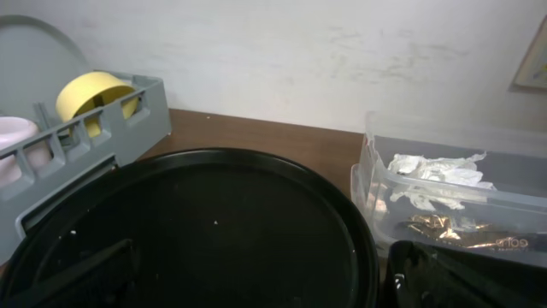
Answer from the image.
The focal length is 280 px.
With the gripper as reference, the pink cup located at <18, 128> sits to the left.
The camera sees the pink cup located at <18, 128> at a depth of 30.5 centimetres.
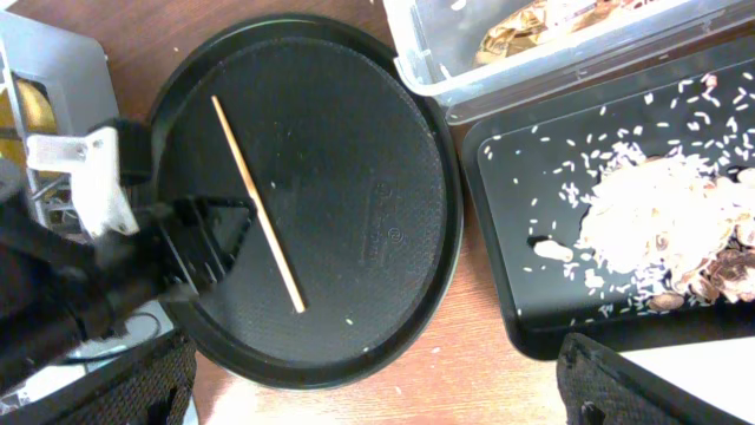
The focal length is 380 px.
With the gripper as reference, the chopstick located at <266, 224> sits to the left.
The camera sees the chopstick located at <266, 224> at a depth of 39.4 centimetres.
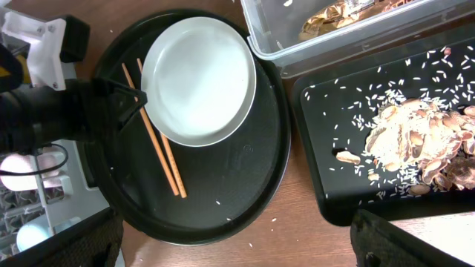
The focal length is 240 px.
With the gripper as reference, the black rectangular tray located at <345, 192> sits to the right.
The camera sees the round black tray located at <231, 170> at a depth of 36.2 centimetres.
